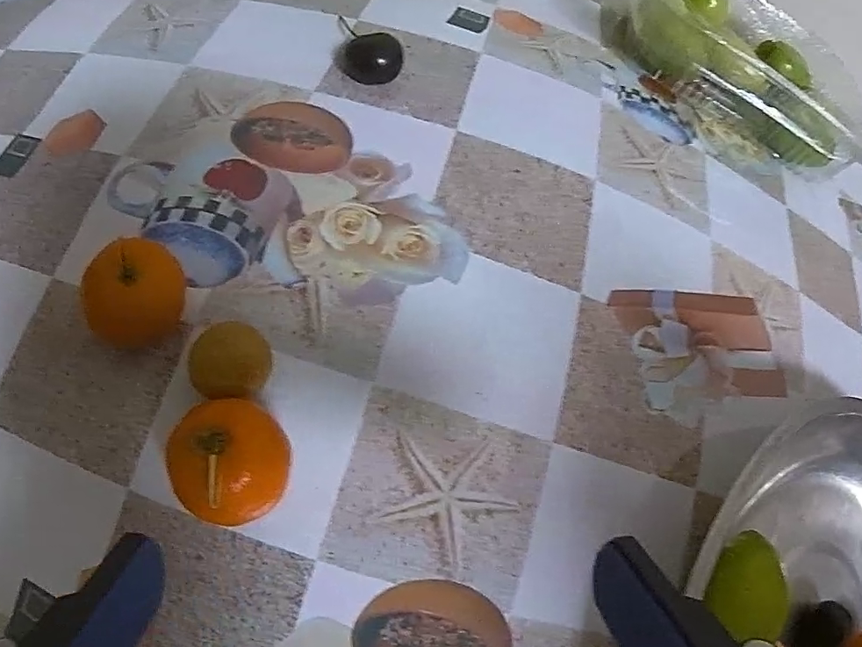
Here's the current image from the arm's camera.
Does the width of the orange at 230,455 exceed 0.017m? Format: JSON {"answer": true}
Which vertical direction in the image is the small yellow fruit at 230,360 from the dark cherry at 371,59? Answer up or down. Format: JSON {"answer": "down"}
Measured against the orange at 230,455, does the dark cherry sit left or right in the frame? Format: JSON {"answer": "right"}
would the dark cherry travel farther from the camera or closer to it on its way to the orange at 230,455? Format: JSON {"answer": "closer"}
